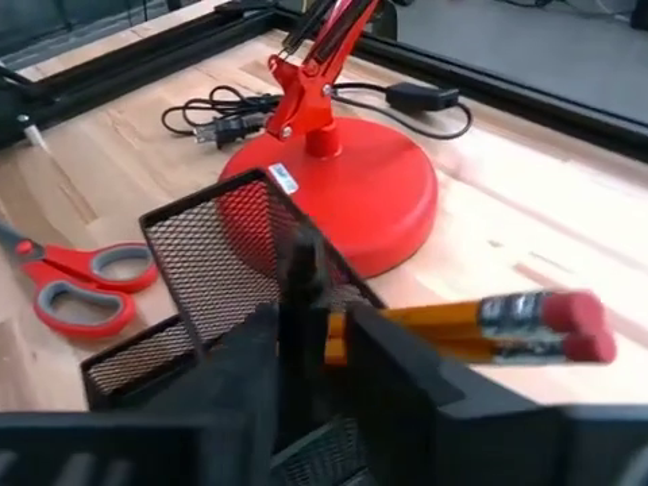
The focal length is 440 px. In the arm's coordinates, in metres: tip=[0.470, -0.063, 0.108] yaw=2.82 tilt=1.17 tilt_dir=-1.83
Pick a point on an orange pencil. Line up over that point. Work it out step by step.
Orange pencil: at (450, 324)
Spot straight below the gripper: (315, 317)
Offset right in the picture ≈ 0.030 m
Offset up in the picture ≈ -0.008 m
Picture right, in the arm's axes = (cos(yaw), sin(yaw)) = (cos(2.82), sin(2.82)) = (-0.949, 0.316)
Picture up, in the arm's axes = (-sin(yaw), cos(yaw)) = (-0.316, -0.949)
Move = offset right × picture right + offset up × picture up = 0.030 × (-0.949, 0.316) + (-0.008) × (-0.316, -0.949) = (-0.026, 0.017) m
Goal = tip + move = (0.470, -0.063) + (-0.026, 0.017) = (0.444, -0.046) m
Distance to move = √((-0.026)² + 0.017²) = 0.031 m
Lined up before the move (within 0.02 m)? 0.031 ≥ 0.02, so no
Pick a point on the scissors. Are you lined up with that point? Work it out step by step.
Scissors: at (64, 270)
Spot straight below the gripper: (315, 317)
Offset right in the picture ≈ -0.168 m
Offset up in the picture ≈ 0.130 m
Picture right, in the arm's axes = (cos(yaw), sin(yaw)) = (cos(2.82), sin(2.82)) = (-0.949, 0.316)
Picture up, in the arm's axes = (-sin(yaw), cos(yaw)) = (-0.316, -0.949)
Move = offset right × picture right + offset up × picture up = -0.168 × (-0.949, 0.316) + 0.130 × (-0.316, -0.949) = (0.118, -0.176) m
Goal = tip + move = (0.470, -0.063) + (0.118, -0.176) = (0.588, -0.239) m
Distance to move = √(0.118² + (-0.176)²) = 0.212 m
Lined up (within 0.02 m)? 0.212 ≥ 0.02, so no
